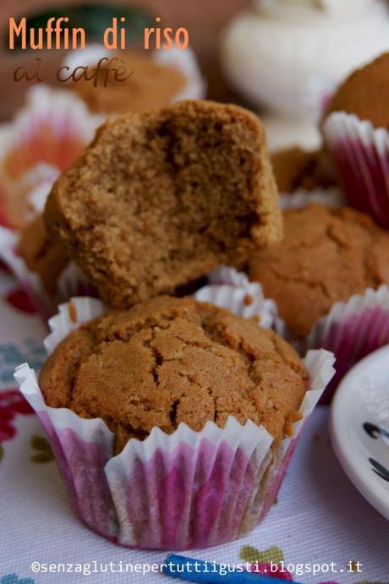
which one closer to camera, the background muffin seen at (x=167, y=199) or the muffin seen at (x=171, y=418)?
The muffin is nearer.

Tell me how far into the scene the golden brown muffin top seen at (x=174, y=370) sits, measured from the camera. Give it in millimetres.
The depth is 243 mm.

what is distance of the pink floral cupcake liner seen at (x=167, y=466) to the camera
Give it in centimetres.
It's 23.2 cm away.

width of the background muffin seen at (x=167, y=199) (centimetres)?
My estimate is 6.0 cm.

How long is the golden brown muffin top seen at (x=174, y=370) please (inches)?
Best guess, 2.5 in.

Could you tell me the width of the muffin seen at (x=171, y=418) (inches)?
Approximately 2.6 in.

